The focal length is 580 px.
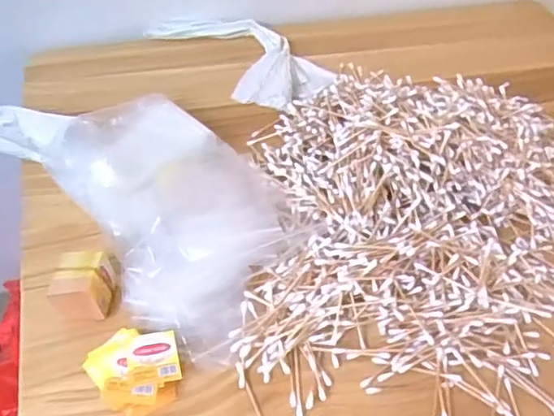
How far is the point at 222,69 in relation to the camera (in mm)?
773

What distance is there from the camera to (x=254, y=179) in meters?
0.60

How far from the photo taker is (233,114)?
27.81 inches

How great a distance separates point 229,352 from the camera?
1.552 feet

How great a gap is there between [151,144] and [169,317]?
0.675ft

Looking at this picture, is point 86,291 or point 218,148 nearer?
point 86,291

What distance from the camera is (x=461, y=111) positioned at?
58.9 centimetres

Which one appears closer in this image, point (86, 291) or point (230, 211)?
point (86, 291)

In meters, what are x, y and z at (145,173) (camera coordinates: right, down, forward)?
(-0.132, -0.035, 0.579)

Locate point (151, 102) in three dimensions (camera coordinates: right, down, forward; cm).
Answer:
(-14.2, -11.9, 65.6)

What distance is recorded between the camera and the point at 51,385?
45.8 cm

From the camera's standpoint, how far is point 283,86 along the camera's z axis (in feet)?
2.31

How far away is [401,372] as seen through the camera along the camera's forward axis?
0.47 m

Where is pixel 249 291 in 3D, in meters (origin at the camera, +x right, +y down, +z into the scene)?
(-0.025, 0.075, 0.522)

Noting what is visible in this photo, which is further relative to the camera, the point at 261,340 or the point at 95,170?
the point at 95,170

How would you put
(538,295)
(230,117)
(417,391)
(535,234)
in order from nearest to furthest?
1. (417,391)
2. (538,295)
3. (535,234)
4. (230,117)

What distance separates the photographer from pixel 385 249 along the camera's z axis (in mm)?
525

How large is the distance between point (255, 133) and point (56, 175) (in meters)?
0.23

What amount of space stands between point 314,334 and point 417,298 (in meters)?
0.10

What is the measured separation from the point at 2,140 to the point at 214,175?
9.47 inches

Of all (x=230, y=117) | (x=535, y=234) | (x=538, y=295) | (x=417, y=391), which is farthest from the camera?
(x=230, y=117)

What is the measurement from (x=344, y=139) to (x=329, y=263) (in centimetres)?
14.6

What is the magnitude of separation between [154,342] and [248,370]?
7.9 centimetres
